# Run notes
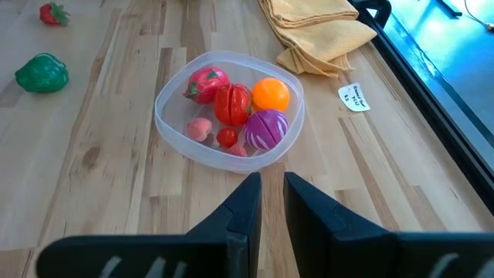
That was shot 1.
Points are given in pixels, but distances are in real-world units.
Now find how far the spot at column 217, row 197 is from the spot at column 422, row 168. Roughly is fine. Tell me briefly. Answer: About 275 mm apart.
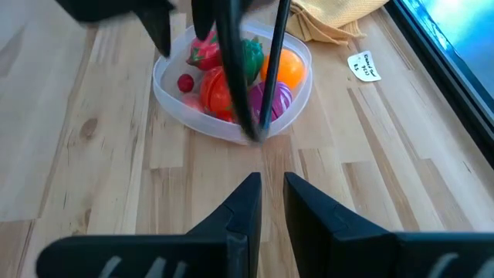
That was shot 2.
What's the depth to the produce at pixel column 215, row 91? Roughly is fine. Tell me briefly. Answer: Maybe 276 mm.
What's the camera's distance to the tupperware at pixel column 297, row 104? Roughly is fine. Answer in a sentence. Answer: I'd say 295 mm.
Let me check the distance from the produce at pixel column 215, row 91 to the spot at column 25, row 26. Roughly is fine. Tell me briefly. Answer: 342 mm or so.
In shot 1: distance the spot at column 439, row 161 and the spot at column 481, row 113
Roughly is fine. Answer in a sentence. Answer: It comes to 2252 mm.
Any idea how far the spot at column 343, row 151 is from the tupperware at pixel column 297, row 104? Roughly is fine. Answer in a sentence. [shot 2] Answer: My estimate is 79 mm.
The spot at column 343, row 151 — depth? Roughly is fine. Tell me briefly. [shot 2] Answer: Close to 301 mm.
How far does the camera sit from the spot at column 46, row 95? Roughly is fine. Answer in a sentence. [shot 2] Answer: I'd say 313 mm.
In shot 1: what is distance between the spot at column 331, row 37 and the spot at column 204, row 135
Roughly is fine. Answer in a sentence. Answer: It comes to 318 mm.
